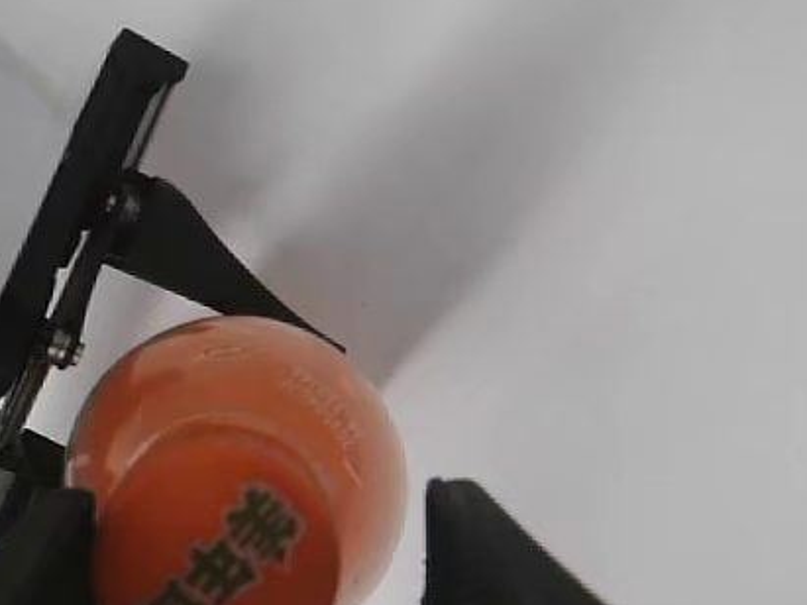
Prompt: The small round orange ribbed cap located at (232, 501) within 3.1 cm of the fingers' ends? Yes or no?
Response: yes

